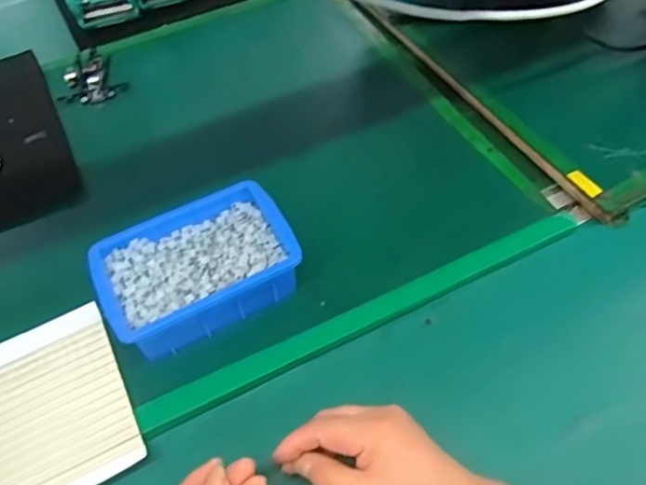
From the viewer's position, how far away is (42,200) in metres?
0.563

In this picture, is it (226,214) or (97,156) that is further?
(97,156)

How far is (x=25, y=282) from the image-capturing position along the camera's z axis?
512 millimetres

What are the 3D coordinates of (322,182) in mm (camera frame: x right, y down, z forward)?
(-1, -61, 579)

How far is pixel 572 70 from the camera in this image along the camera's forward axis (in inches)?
25.67

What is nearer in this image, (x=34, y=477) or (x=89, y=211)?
(x=34, y=477)

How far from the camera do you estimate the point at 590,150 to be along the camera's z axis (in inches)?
21.72

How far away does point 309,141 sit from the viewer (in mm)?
597

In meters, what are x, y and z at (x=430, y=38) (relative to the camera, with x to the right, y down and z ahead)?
(0.124, -0.235, 0.664)

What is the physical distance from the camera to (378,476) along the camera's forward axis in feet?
1.145

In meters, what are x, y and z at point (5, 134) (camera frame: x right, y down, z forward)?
(-0.331, -0.112, 0.598)

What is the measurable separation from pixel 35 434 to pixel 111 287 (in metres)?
0.116

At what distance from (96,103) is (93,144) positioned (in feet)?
0.199

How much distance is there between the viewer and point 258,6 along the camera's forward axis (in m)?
0.717

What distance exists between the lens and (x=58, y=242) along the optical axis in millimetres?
541

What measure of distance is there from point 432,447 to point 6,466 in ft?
0.967

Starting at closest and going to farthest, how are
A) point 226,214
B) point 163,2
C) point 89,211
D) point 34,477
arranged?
point 34,477 → point 226,214 → point 89,211 → point 163,2

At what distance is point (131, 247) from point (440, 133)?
1.044ft

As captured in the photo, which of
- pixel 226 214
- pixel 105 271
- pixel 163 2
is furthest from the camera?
pixel 163 2

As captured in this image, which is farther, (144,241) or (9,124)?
(9,124)

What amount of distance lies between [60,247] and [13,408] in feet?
0.532

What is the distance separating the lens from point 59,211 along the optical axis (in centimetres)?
56.1

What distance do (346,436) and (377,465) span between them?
27mm
